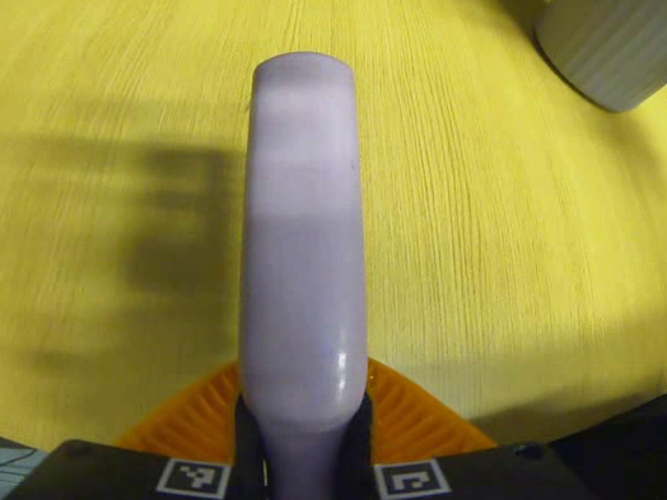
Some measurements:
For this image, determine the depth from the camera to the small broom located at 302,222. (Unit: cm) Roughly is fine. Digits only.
11
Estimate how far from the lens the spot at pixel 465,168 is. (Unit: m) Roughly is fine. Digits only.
0.30
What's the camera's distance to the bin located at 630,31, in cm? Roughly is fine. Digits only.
26
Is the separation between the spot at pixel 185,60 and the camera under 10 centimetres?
No.
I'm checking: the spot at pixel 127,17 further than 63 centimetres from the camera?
No.
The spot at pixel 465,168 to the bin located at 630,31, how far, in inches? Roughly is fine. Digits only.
10
